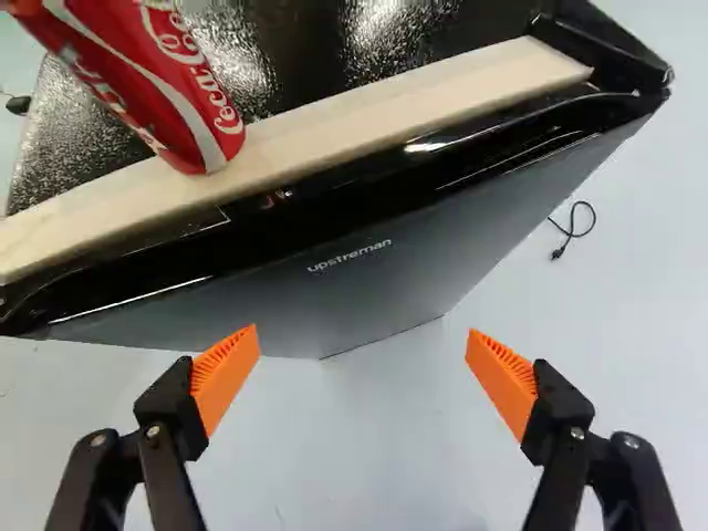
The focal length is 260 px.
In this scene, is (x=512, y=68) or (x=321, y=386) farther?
(x=321, y=386)

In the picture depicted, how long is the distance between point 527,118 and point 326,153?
0.449ft

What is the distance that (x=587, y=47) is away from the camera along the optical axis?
0.17 metres

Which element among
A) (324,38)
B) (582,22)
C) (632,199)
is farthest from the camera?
(632,199)

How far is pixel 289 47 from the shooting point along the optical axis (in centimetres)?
21.9

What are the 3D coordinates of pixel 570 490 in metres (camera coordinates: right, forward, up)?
(0.067, 0.084, -0.070)

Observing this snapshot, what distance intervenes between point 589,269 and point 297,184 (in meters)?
1.13

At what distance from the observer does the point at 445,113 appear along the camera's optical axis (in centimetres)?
17.4

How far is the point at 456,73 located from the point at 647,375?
44.53 inches

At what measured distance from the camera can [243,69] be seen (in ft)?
0.70

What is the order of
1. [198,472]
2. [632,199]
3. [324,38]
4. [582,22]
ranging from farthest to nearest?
[632,199]
[198,472]
[324,38]
[582,22]

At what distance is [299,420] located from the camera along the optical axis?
2.676 feet

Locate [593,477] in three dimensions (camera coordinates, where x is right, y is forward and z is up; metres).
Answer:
(0.090, 0.101, -0.079)

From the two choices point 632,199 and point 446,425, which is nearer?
point 446,425

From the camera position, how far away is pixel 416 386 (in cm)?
84.5

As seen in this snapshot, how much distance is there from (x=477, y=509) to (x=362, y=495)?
33.3 centimetres

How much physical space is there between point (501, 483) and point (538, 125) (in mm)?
960

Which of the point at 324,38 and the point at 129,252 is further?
the point at 324,38

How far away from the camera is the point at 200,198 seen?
0.565ft

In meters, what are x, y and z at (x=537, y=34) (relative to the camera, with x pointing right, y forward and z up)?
(0.126, 0.188, 0.179)

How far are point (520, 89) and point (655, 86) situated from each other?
8.5cm

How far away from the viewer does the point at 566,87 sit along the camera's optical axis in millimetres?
179

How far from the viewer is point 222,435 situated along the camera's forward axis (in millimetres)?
818
